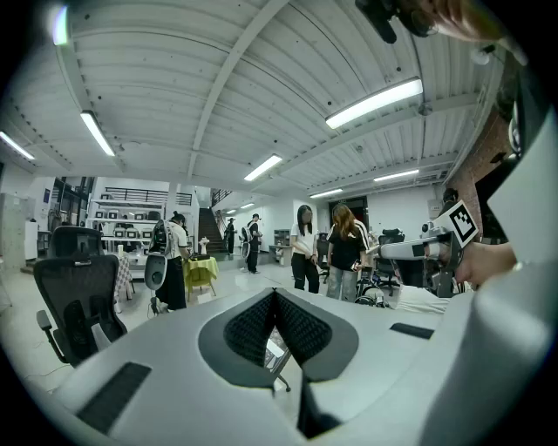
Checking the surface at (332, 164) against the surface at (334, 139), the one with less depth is the surface at (334, 139).
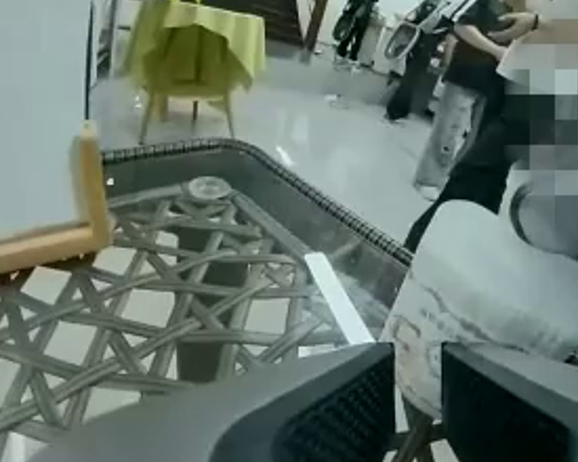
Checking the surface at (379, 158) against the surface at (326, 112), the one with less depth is the surface at (379, 158).
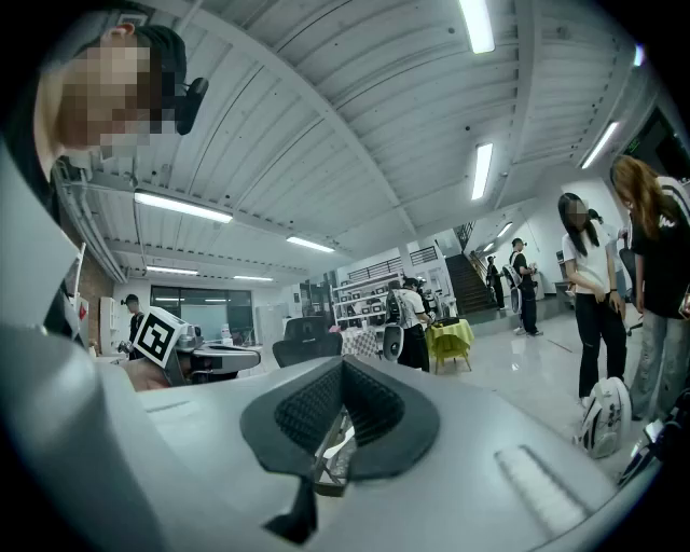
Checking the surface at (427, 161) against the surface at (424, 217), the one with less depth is the surface at (427, 161).
